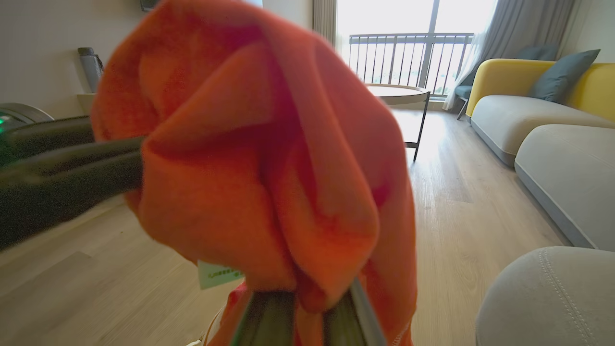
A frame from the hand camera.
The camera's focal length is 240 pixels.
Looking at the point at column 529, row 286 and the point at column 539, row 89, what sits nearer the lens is the point at column 529, row 286.
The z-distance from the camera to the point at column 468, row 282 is 0.72m.
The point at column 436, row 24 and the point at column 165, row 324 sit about 3.91m from each other.
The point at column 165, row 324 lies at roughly 0.62m from the camera.
